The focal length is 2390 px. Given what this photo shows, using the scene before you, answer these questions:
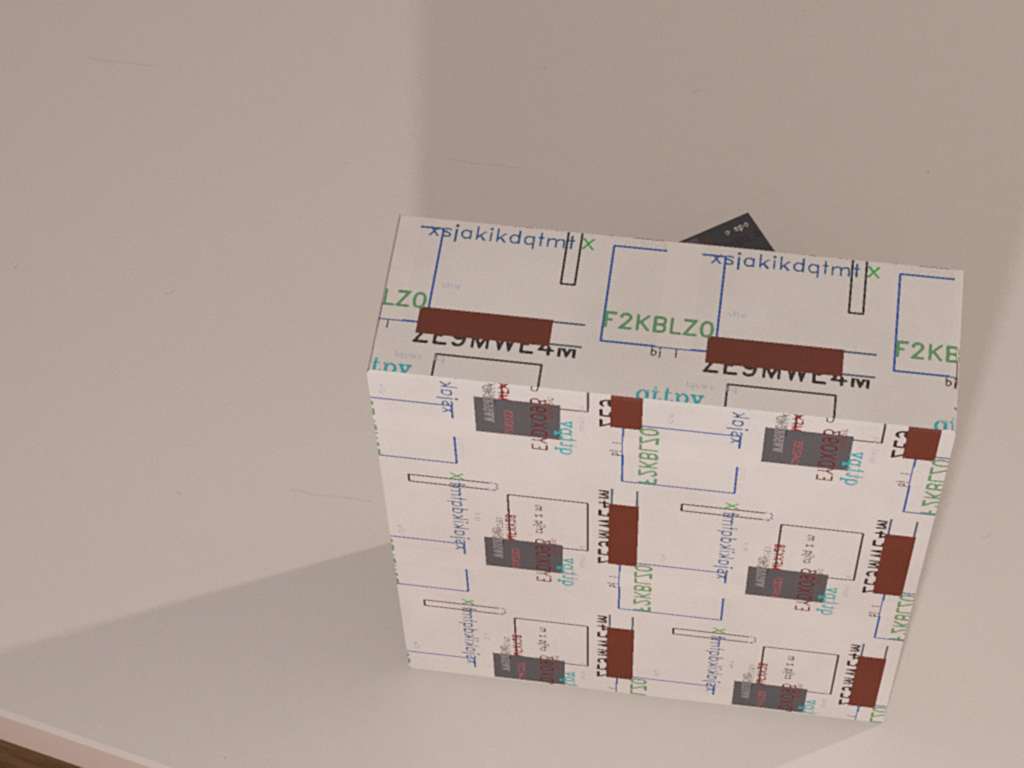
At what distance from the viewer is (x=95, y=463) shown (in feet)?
3.141

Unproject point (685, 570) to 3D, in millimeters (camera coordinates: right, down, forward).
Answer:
(59, 63, 808)

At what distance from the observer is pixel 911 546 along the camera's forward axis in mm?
772

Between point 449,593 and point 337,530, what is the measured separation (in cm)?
10.3

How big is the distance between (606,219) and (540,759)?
0.816 ft

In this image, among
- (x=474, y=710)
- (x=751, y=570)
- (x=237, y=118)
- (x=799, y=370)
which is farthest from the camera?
(x=237, y=118)

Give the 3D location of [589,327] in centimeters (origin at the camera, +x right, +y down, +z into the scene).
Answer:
(2.4, -1.7, 73.5)

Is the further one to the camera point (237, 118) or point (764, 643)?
point (237, 118)

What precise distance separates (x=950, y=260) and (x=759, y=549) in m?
0.257

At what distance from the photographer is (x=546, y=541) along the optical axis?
0.804 m

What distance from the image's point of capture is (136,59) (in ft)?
3.509

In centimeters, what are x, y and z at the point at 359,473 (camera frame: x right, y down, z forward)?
(-6.1, 3.6, 95.2)

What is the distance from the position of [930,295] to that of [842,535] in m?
0.087

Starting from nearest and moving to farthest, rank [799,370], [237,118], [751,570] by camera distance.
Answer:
[799,370] < [751,570] < [237,118]

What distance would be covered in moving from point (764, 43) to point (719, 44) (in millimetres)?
20

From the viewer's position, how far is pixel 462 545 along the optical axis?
0.815 metres

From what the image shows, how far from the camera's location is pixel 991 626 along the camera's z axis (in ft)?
2.980

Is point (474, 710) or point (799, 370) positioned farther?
point (474, 710)

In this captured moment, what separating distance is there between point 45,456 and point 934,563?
0.355 m

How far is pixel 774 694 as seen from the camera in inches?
34.62

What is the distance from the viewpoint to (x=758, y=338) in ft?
2.398

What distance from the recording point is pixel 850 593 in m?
0.805

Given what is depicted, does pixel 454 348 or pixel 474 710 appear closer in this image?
pixel 454 348
